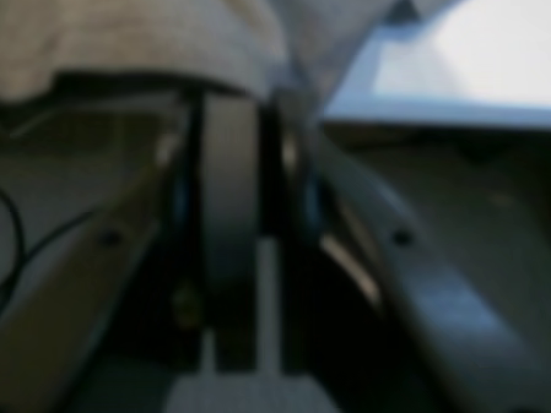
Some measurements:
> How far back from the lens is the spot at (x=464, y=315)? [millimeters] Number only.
70
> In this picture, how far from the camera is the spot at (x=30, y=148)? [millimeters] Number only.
1115
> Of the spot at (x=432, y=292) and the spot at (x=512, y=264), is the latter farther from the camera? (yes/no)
yes
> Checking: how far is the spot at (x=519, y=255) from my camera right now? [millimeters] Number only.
1174
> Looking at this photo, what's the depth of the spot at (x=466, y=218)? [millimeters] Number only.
1207
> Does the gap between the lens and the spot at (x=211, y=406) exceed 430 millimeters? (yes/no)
yes
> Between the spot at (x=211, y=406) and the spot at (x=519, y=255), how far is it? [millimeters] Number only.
604
